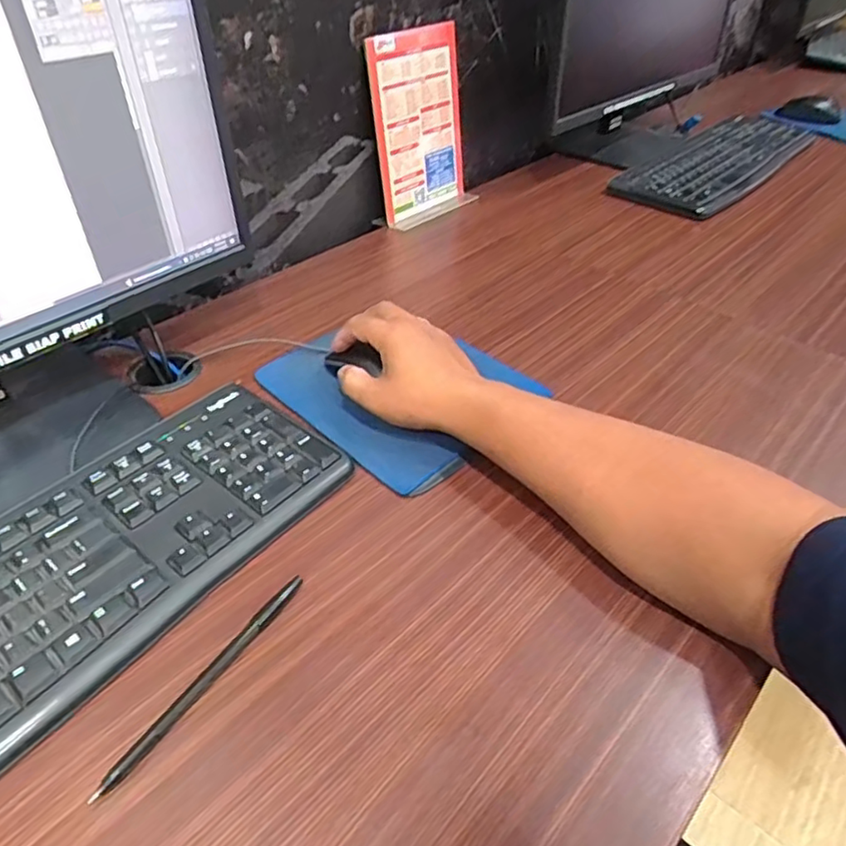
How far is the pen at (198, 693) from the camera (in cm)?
35.2
